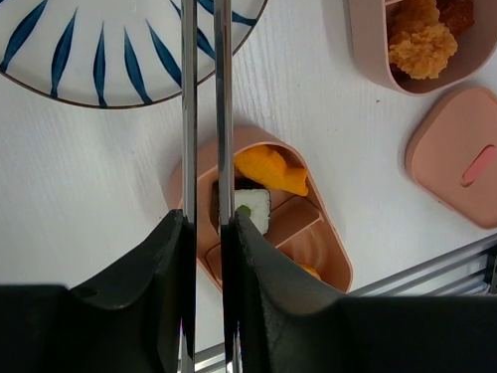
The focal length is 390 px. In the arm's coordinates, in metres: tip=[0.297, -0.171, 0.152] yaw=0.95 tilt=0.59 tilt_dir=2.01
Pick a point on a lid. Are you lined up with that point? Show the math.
Lid: at (461, 156)
Spot straight below the gripper: (149, 130)
Error right in the image: about 0.295 m
Error up in the image: about -0.051 m
Image right, in the arm's axes = (cos(yaw), sin(yaw)) = (cos(0.95), sin(0.95)) = (0.582, 0.813)
Image up, in the arm's axes = (-sin(yaw), cos(yaw)) = (-0.813, 0.582)
Move = error right * image right + error up * image up = 0.295 * (0.582, 0.813) + (-0.051) * (-0.813, 0.582) = (0.213, 0.210) m
Goal = tip + move = (0.297, -0.171) + (0.213, 0.210) = (0.510, 0.039) m
Length of the move = sqrt(0.213^2 + 0.210^2) = 0.299 m
Lined up (within 0.02 m)? 0.299 >= 0.02, so no
